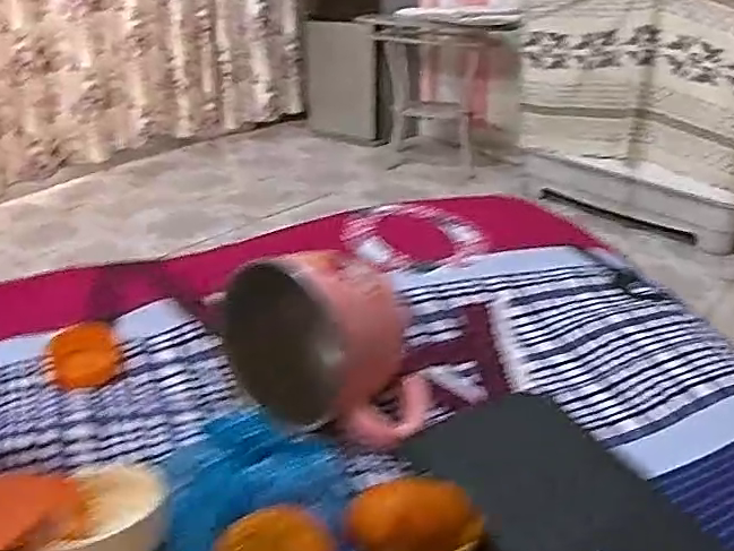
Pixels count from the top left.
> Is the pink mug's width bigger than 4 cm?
Yep
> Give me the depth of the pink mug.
29.0 cm
